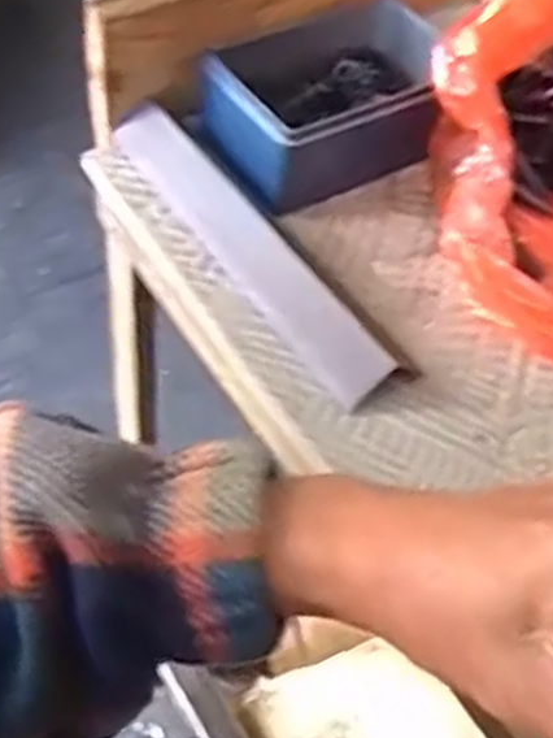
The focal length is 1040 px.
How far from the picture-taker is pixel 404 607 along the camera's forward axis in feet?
0.953

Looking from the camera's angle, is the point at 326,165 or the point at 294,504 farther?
the point at 326,165

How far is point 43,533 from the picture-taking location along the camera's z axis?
297 millimetres

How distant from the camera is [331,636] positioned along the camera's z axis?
4.194ft

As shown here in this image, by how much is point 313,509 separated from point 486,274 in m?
0.262

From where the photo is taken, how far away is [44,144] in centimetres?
202.5

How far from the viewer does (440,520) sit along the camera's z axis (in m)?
0.296

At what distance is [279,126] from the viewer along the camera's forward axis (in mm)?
563

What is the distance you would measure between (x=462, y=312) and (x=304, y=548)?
0.958 ft

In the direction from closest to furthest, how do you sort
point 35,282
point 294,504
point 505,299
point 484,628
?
point 484,628
point 294,504
point 505,299
point 35,282

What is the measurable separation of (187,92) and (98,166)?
7.4 cm

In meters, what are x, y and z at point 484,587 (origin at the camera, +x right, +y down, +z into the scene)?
(0.054, 0.056, 0.279)

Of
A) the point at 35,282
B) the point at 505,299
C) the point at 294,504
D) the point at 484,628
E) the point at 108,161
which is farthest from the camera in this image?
the point at 35,282

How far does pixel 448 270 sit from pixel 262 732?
0.714m

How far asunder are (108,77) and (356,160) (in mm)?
155

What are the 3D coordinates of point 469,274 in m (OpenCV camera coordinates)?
(0.103, -0.051, 0.553)

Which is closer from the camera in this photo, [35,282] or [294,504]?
[294,504]

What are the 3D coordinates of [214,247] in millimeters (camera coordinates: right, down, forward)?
(-35, -69, 577)

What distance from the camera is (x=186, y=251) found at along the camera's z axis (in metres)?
0.579

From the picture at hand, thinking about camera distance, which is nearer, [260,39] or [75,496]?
[75,496]

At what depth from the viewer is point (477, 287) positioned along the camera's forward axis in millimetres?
550

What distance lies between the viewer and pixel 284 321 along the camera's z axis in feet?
1.803

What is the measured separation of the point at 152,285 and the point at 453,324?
7.92 inches
